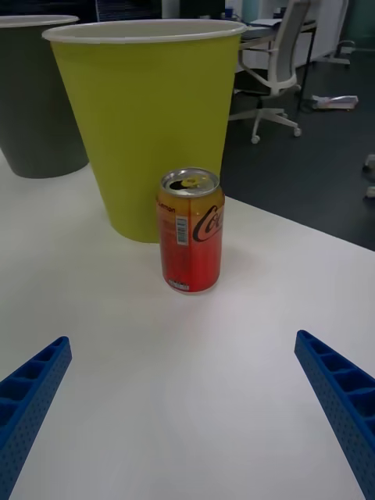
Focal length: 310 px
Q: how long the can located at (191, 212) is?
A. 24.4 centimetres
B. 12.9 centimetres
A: B.
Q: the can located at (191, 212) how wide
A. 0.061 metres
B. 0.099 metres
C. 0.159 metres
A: A.
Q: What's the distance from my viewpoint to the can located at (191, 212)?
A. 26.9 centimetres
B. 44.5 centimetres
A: A.
